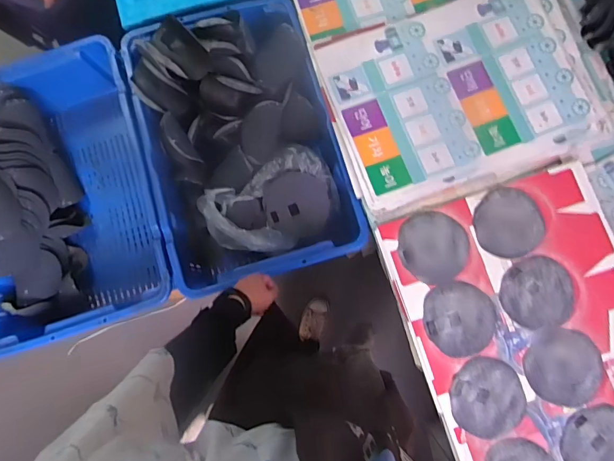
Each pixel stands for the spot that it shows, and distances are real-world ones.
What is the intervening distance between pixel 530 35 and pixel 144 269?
113.2cm

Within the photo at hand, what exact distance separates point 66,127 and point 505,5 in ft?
3.81

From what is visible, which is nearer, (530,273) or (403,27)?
(530,273)

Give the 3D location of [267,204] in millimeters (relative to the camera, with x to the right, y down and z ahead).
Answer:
(-92, -63, 1016)

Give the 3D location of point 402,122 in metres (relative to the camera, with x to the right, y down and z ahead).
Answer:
(0.221, -0.248, 0.952)

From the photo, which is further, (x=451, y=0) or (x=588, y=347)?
(x=451, y=0)

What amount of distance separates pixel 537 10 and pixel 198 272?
1077 mm

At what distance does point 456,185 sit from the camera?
0.92m

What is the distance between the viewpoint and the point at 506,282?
2.909 feet

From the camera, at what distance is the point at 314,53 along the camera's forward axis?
99.9 centimetres

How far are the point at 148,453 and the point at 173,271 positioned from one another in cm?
67.6

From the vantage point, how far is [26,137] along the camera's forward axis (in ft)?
3.54

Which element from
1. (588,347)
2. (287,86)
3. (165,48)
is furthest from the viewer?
(287,86)

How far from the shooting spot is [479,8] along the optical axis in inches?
39.25

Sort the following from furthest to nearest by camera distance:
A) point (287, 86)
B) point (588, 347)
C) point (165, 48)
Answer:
point (287, 86)
point (165, 48)
point (588, 347)

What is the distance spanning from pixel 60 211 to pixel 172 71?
1.550 feet

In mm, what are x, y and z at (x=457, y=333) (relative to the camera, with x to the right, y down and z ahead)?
(321, 217, 876)

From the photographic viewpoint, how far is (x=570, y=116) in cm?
95.1

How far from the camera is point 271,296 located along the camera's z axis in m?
0.81

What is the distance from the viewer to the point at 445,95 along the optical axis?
3.148 ft

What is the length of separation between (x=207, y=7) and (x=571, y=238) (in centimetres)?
102.8

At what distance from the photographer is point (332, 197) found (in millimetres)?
1047

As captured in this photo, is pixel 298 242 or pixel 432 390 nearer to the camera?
pixel 432 390
